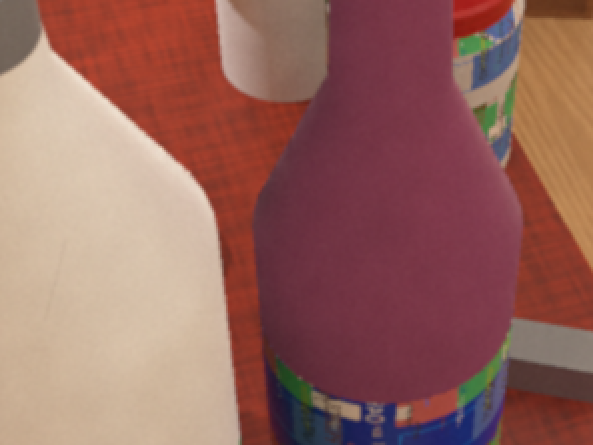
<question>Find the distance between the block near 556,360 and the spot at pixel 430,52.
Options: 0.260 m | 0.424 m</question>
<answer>0.260 m</answer>
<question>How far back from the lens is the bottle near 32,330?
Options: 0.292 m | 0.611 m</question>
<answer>0.292 m</answer>
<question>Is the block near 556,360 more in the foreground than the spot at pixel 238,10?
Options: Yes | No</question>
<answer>Yes</answer>
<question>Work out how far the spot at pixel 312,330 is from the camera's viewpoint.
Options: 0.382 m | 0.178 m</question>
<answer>0.382 m</answer>
